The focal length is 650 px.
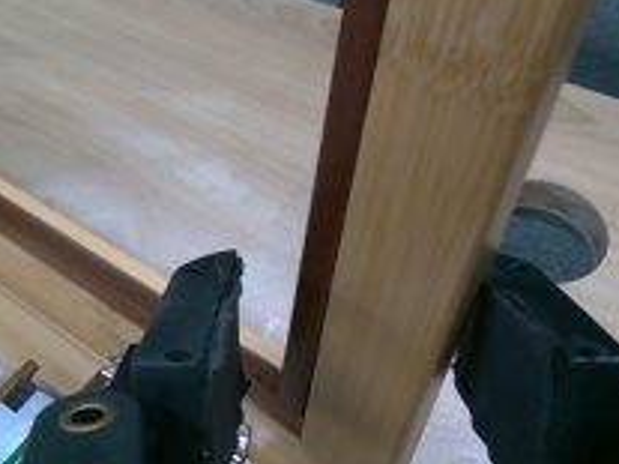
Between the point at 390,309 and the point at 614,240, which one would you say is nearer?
the point at 390,309

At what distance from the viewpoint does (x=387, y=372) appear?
9.1 cm

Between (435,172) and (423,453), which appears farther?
(423,453)

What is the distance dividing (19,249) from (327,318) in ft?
0.273

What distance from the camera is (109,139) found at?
292 millimetres

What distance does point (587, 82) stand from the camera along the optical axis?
127.0cm

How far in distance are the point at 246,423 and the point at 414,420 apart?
47 millimetres

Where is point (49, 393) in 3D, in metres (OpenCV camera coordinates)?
(-0.056, 0.035, 0.136)

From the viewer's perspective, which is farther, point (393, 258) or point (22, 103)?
point (22, 103)

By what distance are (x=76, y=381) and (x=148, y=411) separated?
0.077 metres

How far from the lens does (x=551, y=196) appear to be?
0.261m

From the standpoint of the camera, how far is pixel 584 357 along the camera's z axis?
0.227ft

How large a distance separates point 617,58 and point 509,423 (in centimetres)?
140.8

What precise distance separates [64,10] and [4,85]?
0.063 meters

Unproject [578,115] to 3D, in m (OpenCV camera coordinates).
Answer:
(0.117, -0.051, 0.287)

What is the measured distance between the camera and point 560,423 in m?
0.071

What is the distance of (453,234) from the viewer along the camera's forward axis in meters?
0.068

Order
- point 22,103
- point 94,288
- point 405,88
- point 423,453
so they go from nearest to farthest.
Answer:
1. point 405,88
2. point 94,288
3. point 423,453
4. point 22,103

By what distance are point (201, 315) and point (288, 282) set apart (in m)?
0.161

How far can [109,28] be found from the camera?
1.124 ft

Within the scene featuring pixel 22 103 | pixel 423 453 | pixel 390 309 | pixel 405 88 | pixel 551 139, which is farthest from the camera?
pixel 22 103

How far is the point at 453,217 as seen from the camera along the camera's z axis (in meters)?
0.067

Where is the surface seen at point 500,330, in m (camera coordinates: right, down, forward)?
(0.024, 0.012, 0.081)
